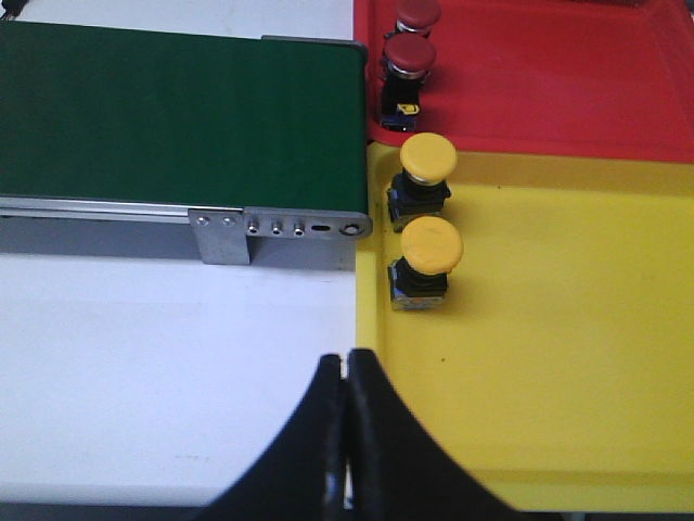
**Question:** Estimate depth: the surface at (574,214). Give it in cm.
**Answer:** Roughly 42.5 centimetres from the viewpoint.

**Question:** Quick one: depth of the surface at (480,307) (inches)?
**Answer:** Close to 14.9 inches.

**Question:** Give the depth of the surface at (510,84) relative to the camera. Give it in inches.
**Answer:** 19.4 inches or so.

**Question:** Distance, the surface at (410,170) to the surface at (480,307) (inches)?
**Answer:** Estimated: 4.4 inches.

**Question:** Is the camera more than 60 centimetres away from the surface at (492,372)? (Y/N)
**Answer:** N

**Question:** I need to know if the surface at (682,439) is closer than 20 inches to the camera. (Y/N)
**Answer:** Y

